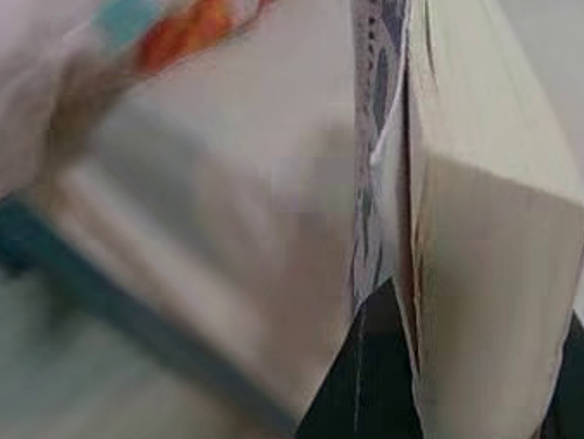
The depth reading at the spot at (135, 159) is 41.9cm.
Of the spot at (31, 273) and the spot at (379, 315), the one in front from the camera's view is the spot at (379, 315).
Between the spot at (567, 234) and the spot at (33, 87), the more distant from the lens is the spot at (33, 87).
